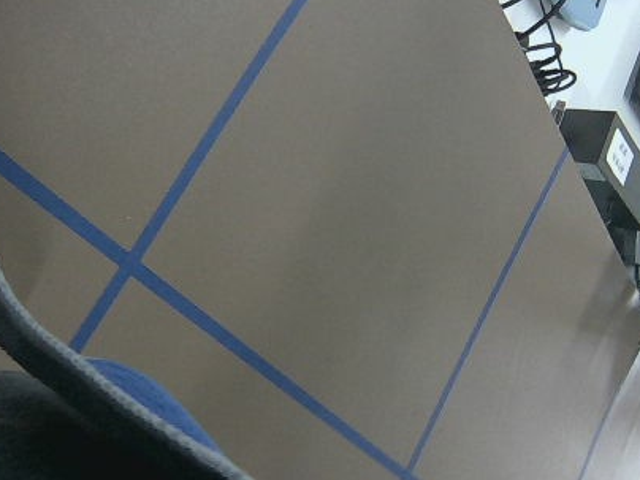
Work out how far pixel <64, 209> is from the camera's viewpoint. Answer in cm. -> 40.3 centimeters
Is pixel <347, 396> nearer the camera than pixel <32, 173>, or is it the reverse? -> pixel <32, 173>
Judging by depth only, is pixel <582, 29> nearer to the viewer than pixel <431, 29>? -> no
Looking at this photo, what's the depth of pixel <274, 227>, in cm? -> 52.7 centimeters
